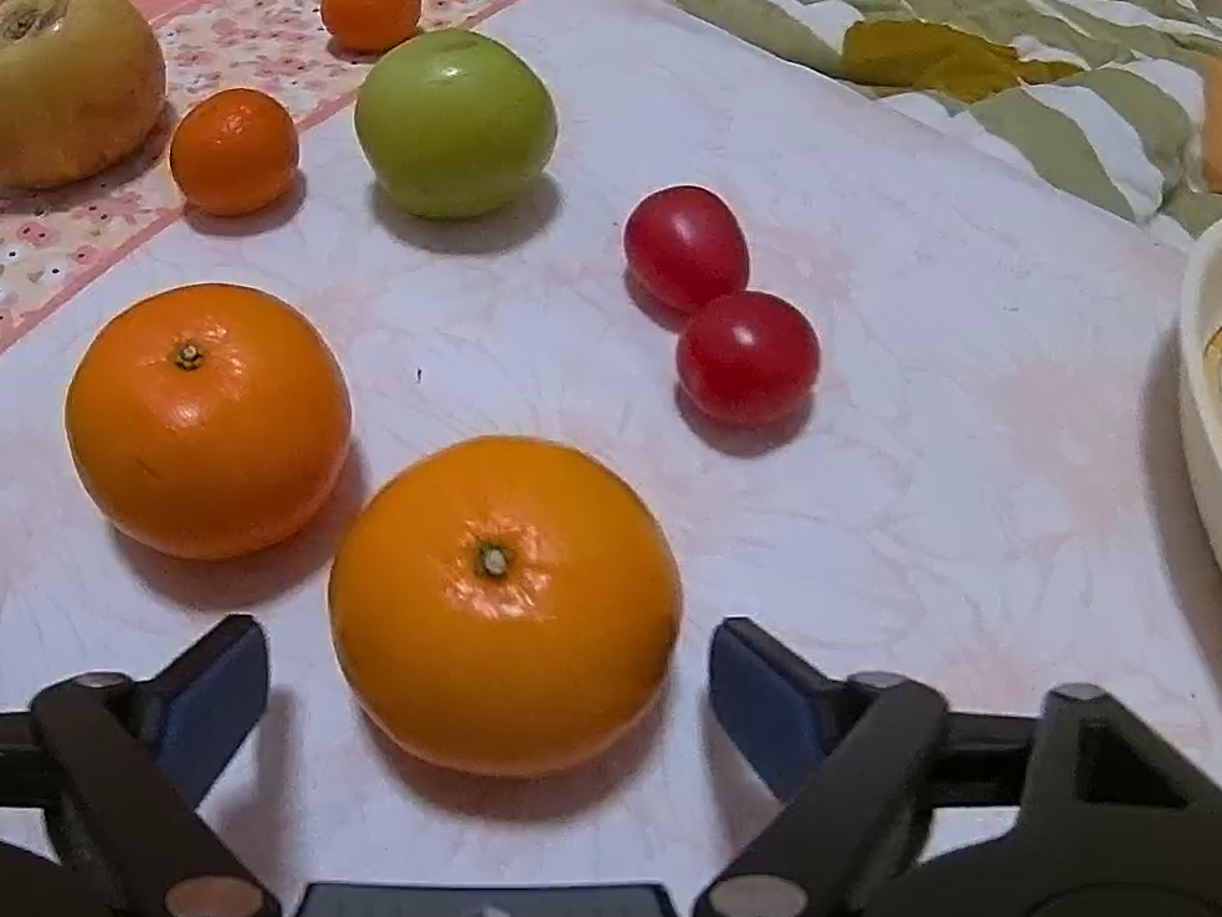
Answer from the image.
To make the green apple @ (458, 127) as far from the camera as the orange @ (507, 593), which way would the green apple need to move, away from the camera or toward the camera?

Toward the camera

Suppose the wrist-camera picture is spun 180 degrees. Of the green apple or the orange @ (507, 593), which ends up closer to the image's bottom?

The green apple

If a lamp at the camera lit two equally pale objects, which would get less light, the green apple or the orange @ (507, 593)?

The green apple

